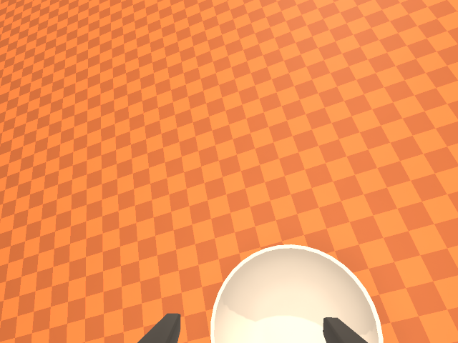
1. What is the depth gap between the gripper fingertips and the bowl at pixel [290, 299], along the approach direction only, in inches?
4.8 in.
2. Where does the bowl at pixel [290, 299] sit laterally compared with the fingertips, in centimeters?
Right: 4.1 cm.
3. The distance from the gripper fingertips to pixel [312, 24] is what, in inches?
15.1 in.
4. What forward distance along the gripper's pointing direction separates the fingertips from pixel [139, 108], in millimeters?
297 mm.
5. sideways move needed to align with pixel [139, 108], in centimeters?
Left: 14.0 cm.
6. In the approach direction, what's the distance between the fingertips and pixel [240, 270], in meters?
0.119 m.
